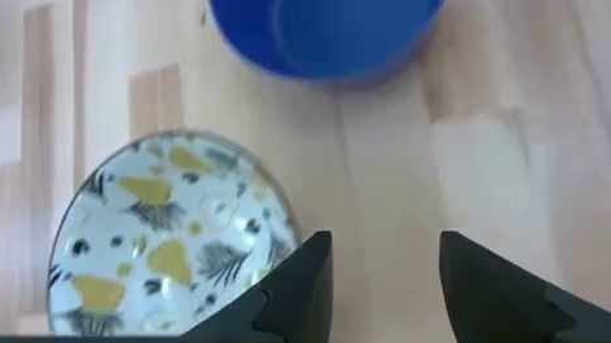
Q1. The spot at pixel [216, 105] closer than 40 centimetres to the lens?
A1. yes

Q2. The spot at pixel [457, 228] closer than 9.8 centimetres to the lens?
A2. no

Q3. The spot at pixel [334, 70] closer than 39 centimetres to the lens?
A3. yes

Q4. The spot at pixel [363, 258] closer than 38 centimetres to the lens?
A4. yes

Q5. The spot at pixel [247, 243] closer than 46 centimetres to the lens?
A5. yes

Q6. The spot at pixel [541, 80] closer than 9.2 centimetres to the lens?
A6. no

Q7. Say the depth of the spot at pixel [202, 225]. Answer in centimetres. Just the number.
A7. 20.9

